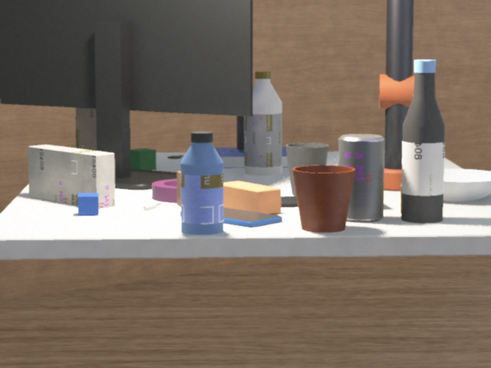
In the depth comparison of the block seen at [252, 197] and the monitor seen at [128, 64], the closer one is the block.
In the depth comparison of the cup seen at [323, 196] and point [100, 146], the closer one is the cup seen at [323, 196].
In the depth comparison of the cube seen at [143, 159] and point [352, 135], the closer one is point [352, 135].
In the depth comparison of point [317, 257] and point [431, 103], the closer one is point [431, 103].
In the depth comparison of point [33, 134] and point [126, 123], the closer one is point [126, 123].
Point [18, 61] has a depth from the camera of 7.6 feet.
